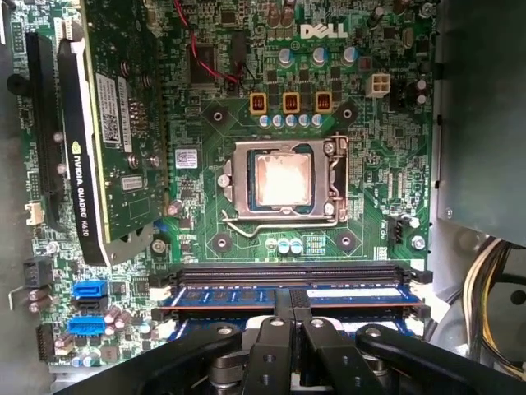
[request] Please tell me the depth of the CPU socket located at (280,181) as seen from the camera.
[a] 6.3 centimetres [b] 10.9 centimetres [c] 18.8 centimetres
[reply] c
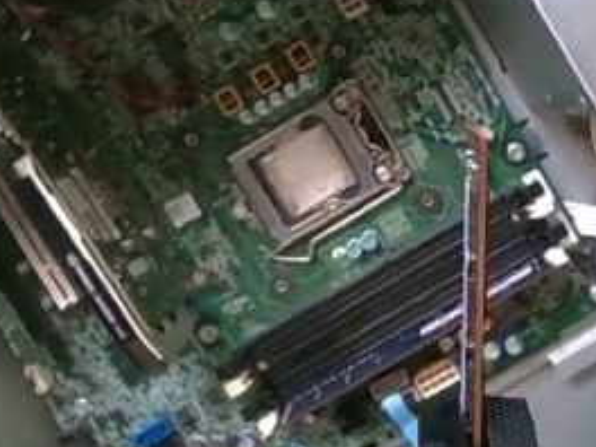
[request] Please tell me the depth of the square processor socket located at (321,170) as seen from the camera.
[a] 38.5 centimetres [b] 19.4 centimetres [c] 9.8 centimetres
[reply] a
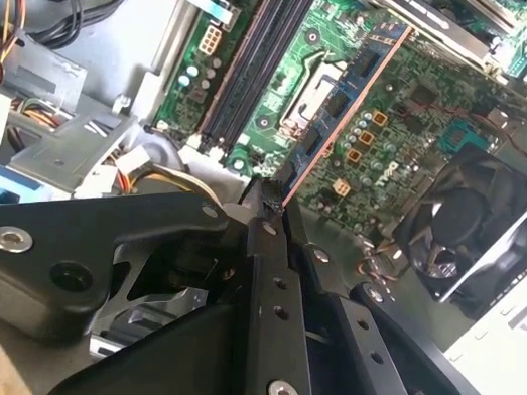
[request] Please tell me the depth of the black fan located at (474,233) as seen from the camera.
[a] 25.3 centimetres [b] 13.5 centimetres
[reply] a
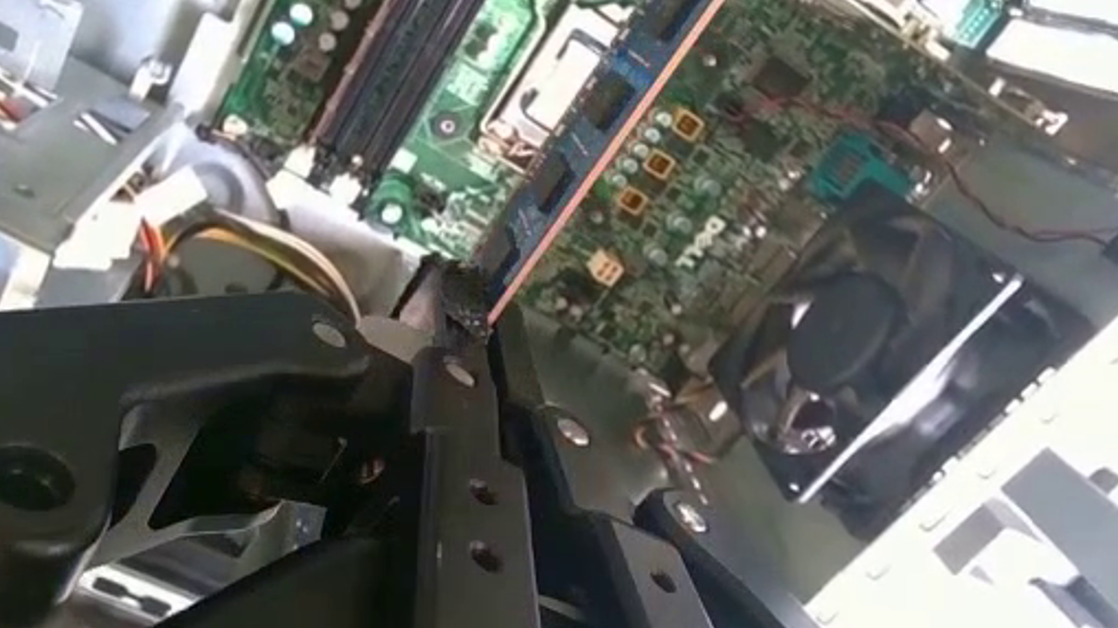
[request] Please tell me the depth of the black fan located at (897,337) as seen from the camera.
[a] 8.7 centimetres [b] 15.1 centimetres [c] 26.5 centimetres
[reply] c
